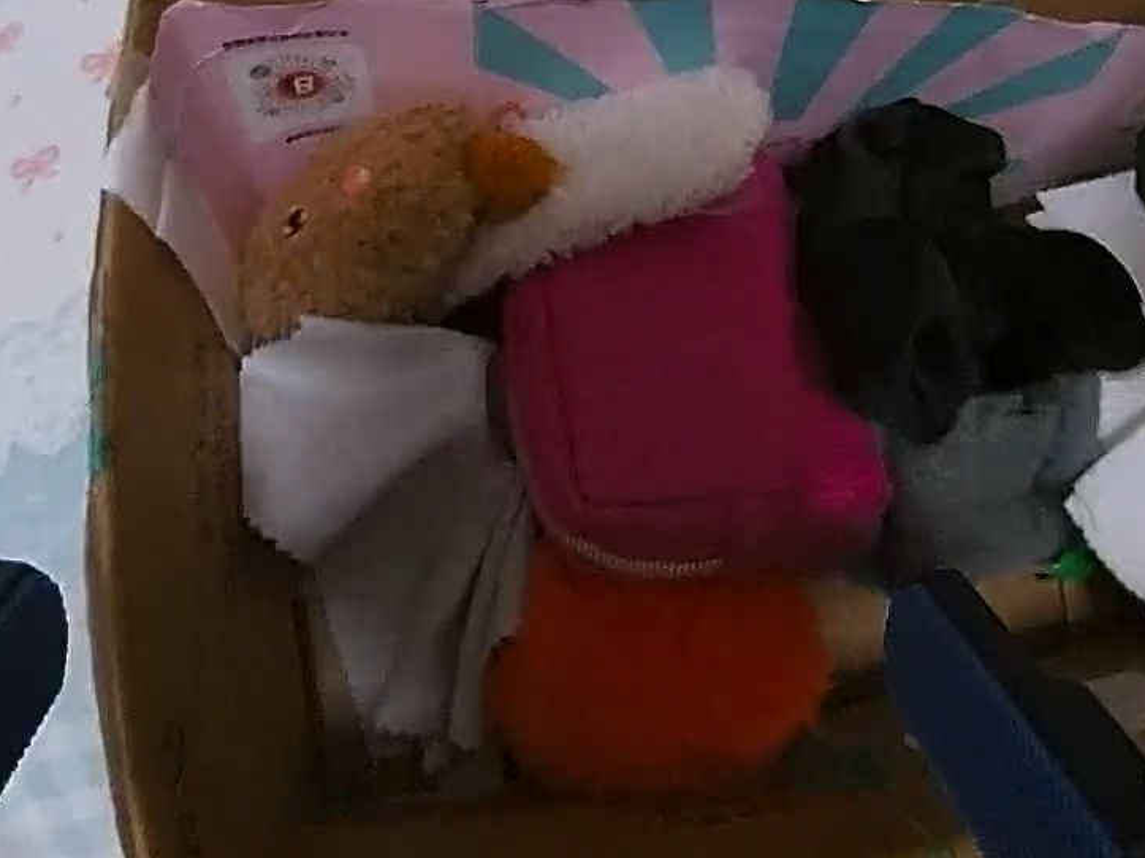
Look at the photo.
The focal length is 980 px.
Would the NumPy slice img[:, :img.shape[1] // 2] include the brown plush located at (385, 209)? yes
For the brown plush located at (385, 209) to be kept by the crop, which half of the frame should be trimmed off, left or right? right
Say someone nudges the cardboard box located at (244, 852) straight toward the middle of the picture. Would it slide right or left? right
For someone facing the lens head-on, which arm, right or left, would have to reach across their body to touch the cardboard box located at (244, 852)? left
